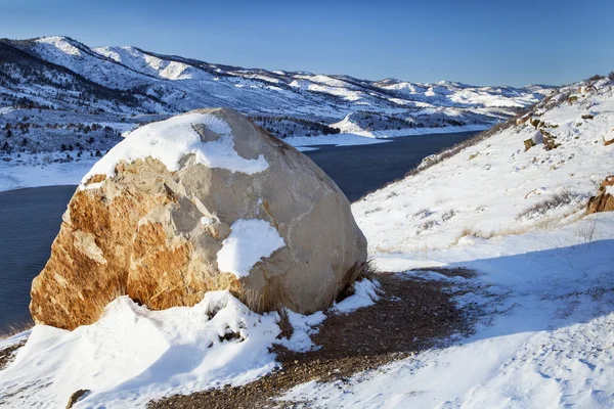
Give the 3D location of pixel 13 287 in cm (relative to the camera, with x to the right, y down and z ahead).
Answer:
(-713, 203, 1258)

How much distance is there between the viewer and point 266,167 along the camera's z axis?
5.58m

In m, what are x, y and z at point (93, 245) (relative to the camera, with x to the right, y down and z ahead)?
(-2.41, 0.47, 5.84)

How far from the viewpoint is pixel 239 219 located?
5227mm

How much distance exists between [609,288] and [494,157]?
1409 centimetres

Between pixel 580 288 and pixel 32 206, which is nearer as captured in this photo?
pixel 580 288

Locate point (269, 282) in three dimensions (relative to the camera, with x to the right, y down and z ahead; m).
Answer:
(-0.36, 0.76, 5.02)

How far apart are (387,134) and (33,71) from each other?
47285 millimetres

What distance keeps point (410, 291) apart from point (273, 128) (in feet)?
160

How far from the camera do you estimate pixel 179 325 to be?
15.8 feet

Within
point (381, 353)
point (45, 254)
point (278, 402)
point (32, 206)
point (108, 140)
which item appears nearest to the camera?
point (278, 402)

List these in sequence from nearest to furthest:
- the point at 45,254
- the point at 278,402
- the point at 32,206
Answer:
the point at 278,402 → the point at 45,254 → the point at 32,206

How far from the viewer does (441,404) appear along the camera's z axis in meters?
3.39

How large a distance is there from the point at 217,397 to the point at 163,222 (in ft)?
6.50

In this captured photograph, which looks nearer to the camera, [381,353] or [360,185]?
[381,353]

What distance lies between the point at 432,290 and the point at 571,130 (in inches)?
517

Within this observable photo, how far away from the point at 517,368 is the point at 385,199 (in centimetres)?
1407

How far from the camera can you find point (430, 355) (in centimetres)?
426

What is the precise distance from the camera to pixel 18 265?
46.6ft

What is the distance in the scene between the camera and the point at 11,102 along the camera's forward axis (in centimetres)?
4334

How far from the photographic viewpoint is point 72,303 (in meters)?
5.96

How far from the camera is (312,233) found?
5.50 m
